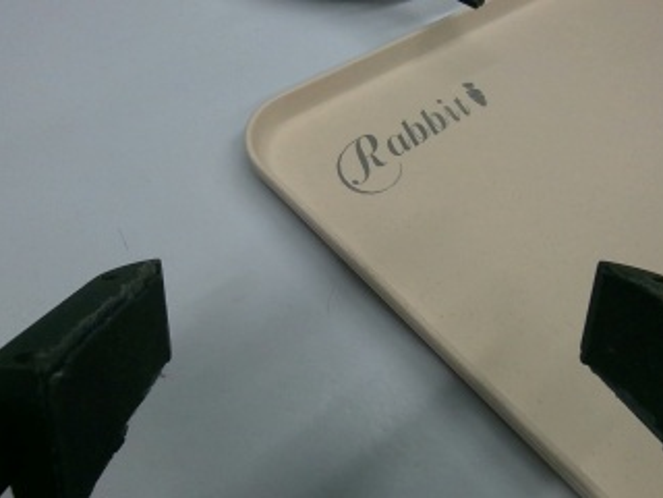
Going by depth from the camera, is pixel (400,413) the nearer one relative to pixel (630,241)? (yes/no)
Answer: yes
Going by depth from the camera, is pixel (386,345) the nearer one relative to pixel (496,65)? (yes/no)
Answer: yes
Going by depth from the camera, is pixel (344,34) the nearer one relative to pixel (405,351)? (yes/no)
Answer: no
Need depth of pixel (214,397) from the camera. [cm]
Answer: Close to 14.2 centimeters.
